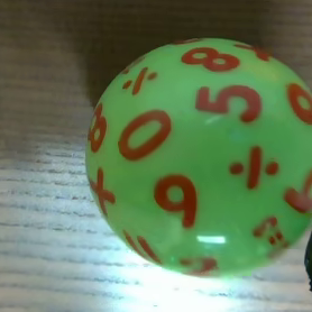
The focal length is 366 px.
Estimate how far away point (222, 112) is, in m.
0.076
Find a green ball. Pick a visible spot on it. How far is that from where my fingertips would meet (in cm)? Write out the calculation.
Where the fingertips would meet: at (125, 240), depth: about 9.5 cm
Green ball: at (208, 157), depth: about 7.5 cm
Forward = object depth - fingertip depth = 7.5 - 9.5 = -2.0 cm
Right of the fingertips: about 1.7 cm
Down from the fingertips: about -2.4 cm
Distance = sqrt(forward^2 + right^2 + down^2) = sqrt((-2.0)^2 + 1.7^2 + (-2.4)^2) = 3.6 cm
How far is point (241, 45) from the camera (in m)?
0.092
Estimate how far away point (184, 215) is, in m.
0.076
